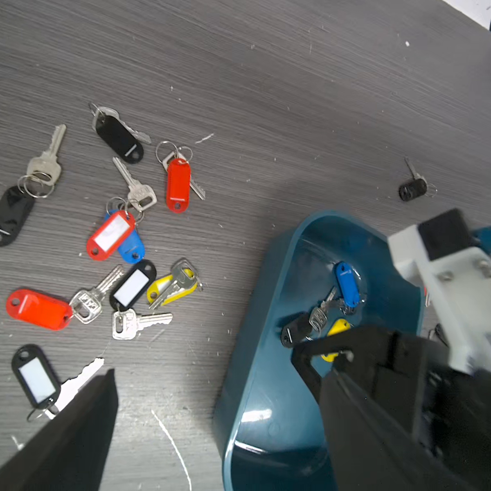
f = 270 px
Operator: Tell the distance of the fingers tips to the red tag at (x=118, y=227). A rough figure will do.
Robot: 7 inches
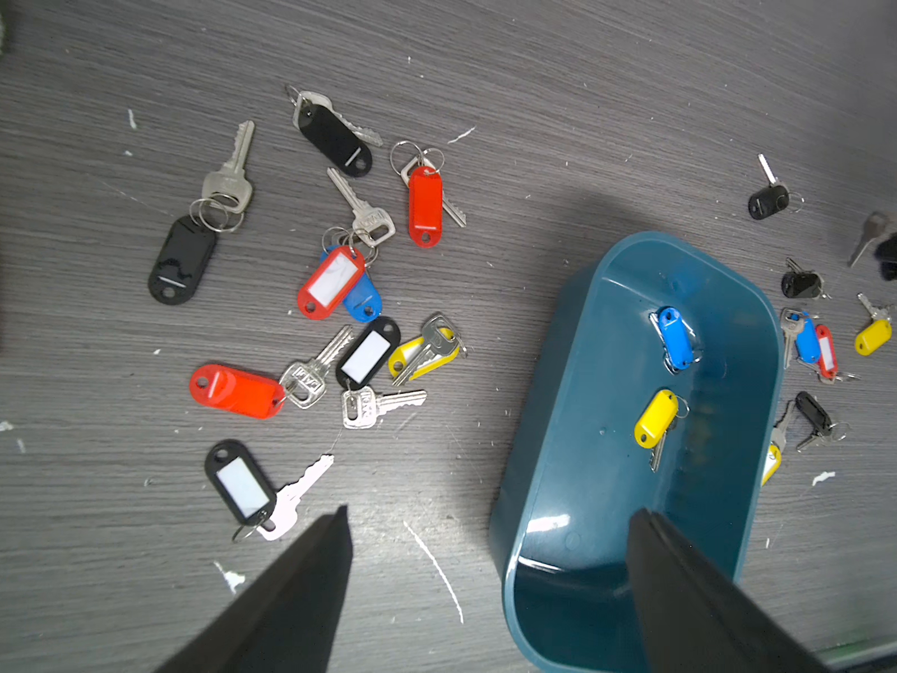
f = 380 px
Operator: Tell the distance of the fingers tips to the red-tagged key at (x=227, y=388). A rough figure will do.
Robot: 7 inches
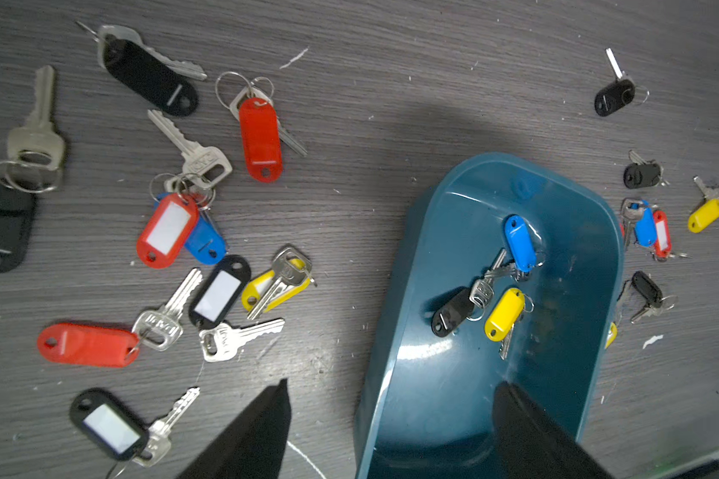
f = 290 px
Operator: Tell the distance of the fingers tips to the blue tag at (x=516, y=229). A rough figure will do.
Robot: 8 inches
